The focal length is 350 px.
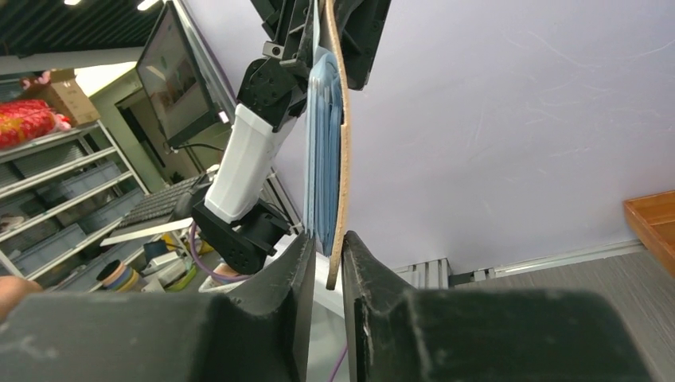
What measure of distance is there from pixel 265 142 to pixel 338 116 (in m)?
0.280

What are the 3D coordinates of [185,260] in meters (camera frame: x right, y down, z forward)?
(-1.657, 0.735, 3.858)

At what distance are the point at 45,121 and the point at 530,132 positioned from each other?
404.3 cm

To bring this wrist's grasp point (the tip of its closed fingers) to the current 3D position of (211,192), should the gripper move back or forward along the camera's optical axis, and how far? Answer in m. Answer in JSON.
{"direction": "forward", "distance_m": 0.310}

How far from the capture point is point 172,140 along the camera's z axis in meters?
0.782

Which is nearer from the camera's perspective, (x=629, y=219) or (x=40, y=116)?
(x=629, y=219)

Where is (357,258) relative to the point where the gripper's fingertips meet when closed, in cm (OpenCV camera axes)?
(1.0, 0.1, -4.3)

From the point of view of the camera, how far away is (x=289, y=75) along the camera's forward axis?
12.80 inches

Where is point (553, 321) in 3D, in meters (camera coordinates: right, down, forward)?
(0.021, 0.012, 0.032)

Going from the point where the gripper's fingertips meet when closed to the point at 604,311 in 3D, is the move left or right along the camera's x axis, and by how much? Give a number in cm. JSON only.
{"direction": "right", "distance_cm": 3.0}

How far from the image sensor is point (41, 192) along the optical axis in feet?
10.861

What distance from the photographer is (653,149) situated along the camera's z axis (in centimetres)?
58.1

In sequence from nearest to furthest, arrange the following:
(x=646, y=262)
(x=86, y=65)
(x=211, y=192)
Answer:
(x=211, y=192) → (x=646, y=262) → (x=86, y=65)

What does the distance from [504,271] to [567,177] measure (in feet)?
0.704

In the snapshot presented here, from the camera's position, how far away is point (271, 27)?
0.327 m

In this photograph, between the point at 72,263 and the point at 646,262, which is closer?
the point at 646,262

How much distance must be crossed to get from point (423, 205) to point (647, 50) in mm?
438

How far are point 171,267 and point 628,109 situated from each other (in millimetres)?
3855

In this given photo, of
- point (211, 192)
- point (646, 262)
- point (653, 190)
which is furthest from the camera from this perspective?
point (653, 190)

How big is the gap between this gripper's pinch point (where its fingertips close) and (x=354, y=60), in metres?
0.144

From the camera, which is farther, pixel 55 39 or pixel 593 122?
pixel 55 39

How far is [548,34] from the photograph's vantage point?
55.1 centimetres

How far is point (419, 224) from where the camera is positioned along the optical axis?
0.762 m

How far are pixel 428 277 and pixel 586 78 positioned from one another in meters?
0.467

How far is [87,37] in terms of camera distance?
380.8cm

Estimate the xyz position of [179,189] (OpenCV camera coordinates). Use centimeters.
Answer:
(-34.0, -1.2, 75.8)

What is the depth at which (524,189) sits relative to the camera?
2.189ft
